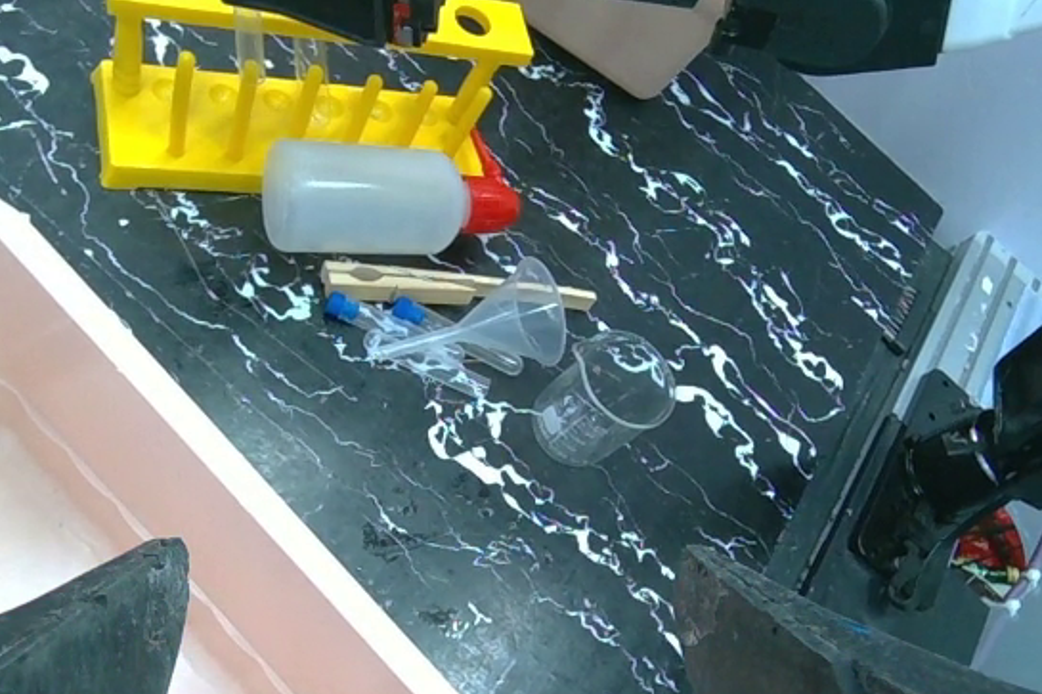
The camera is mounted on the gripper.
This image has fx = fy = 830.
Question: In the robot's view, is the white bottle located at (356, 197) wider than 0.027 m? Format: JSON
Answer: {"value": true}

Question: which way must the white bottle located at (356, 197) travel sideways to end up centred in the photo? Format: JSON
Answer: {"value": "right"}

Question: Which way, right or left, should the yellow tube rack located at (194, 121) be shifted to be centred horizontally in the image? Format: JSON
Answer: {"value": "right"}

